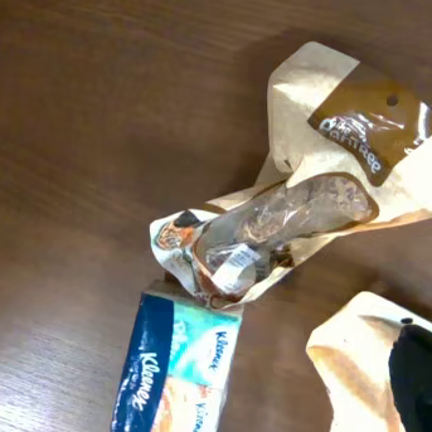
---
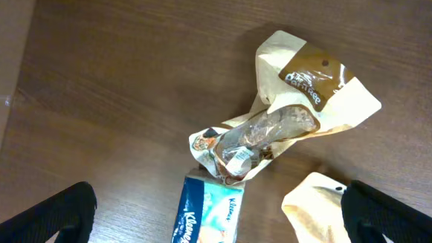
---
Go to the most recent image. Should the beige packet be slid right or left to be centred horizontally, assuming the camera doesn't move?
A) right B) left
B) left
